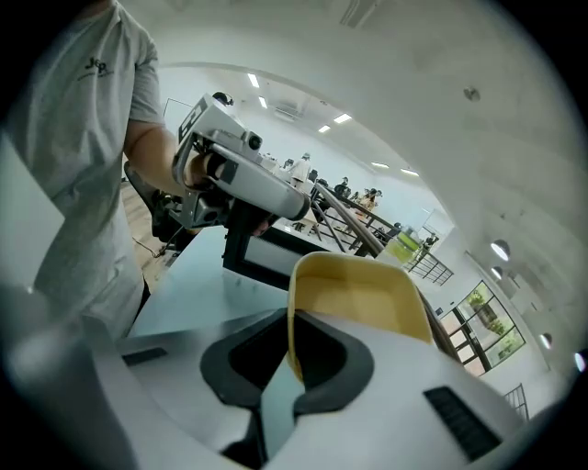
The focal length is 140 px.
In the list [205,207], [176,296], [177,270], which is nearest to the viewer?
[205,207]

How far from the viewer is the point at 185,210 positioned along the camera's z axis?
14.4cm

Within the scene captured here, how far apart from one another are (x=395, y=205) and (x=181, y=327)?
20.734 ft

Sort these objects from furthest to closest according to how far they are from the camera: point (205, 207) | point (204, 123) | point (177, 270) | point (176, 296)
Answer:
1. point (177, 270)
2. point (176, 296)
3. point (205, 207)
4. point (204, 123)

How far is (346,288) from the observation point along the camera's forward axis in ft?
0.512

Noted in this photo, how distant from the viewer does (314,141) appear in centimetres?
510.7

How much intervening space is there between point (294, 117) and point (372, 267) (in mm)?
6588

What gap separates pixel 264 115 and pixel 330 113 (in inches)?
112.37

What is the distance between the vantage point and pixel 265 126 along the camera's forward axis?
15.894 ft

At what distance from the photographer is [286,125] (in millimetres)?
4842

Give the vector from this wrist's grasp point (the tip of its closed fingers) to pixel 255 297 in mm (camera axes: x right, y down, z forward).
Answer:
(-126, 159, 352)

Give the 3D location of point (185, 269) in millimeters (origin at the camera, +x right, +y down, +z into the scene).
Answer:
(-385, 112, 415)

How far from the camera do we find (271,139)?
5121mm

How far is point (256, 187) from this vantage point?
11.2 cm

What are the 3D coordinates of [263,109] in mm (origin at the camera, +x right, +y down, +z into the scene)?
(-1244, -5277, 4434)

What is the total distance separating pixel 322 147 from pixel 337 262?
6.442m

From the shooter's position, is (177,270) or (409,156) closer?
(177,270)

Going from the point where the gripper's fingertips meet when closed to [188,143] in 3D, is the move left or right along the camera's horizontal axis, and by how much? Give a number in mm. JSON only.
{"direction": "left", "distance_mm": 91}

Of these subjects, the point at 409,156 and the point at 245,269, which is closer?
the point at 245,269

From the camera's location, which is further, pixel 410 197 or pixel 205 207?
pixel 410 197

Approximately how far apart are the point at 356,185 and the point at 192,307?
21.848ft

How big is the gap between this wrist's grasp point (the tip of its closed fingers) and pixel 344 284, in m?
0.085

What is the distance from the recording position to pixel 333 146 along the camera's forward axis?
5.138m

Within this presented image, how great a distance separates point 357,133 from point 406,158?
2.946m

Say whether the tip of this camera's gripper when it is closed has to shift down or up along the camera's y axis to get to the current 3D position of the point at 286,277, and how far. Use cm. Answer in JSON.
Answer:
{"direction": "down", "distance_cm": 9.6}

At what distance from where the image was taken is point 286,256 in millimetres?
459

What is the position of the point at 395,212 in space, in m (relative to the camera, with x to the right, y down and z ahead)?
(3.948, -0.985, 4.630)
